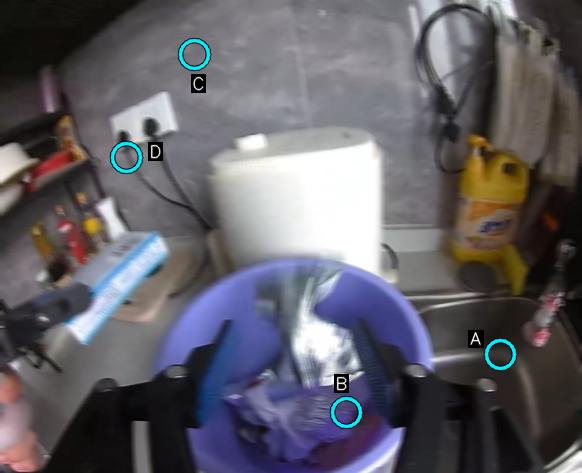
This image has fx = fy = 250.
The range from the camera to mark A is 13.8 in.
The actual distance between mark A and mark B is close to 17.6 in.
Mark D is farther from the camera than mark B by 12.7 in.
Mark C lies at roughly 14.2 in from the camera.
